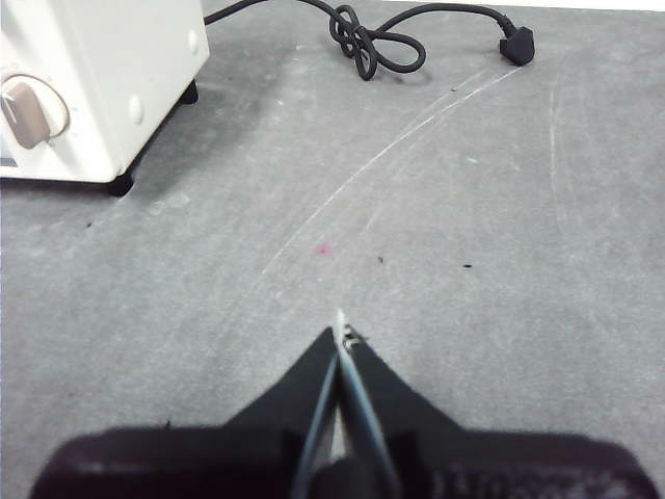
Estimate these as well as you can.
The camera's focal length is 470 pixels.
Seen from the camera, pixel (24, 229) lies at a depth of 303 millimetres.
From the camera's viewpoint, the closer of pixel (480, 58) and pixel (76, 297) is pixel (76, 297).
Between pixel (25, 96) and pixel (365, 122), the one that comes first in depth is pixel (25, 96).
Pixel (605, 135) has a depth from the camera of 389 millimetres.
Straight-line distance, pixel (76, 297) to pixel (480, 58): 446 millimetres.
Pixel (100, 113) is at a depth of 269 millimetres.
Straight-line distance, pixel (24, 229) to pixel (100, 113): 98 millimetres.
